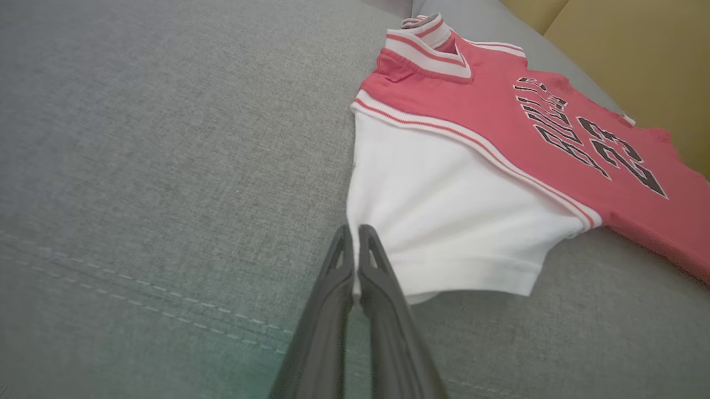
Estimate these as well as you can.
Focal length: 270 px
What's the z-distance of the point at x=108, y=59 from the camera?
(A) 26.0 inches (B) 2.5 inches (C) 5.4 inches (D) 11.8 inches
C
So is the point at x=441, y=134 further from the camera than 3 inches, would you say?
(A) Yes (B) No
A
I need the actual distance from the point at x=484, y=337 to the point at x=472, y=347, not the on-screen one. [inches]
0.3 inches
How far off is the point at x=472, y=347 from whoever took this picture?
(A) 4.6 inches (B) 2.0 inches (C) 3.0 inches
A
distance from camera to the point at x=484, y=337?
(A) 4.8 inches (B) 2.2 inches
A
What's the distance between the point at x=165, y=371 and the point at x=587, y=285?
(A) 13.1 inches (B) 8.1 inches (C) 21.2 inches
B
